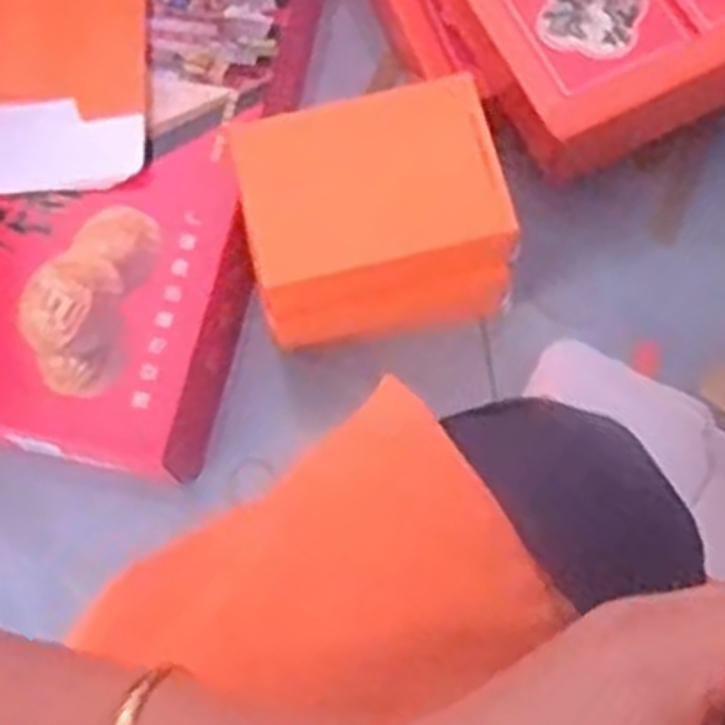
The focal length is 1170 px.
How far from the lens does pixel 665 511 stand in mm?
457

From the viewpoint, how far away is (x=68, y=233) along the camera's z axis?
85.2cm

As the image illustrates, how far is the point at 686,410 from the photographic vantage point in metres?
0.85

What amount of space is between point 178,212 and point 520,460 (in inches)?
17.80

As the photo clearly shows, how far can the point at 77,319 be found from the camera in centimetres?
82.6

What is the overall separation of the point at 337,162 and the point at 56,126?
0.24m

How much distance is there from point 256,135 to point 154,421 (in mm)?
207

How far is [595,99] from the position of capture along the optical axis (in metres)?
0.80

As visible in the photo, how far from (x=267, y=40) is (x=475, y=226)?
25.4cm

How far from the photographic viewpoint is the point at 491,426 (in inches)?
18.91

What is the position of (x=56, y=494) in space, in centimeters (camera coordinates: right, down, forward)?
(-24.1, 10.4, 92.0)

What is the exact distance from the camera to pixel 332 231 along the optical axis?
75.9 centimetres

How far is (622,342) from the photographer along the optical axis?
92.5cm

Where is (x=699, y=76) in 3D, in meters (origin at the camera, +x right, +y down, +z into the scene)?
(0.228, -0.195, 0.795)

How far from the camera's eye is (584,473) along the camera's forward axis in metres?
0.47

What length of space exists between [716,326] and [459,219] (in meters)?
0.28

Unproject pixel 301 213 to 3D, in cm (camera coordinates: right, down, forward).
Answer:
(-4.0, -9.7, 75.8)

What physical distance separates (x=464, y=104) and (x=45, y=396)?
0.35 m
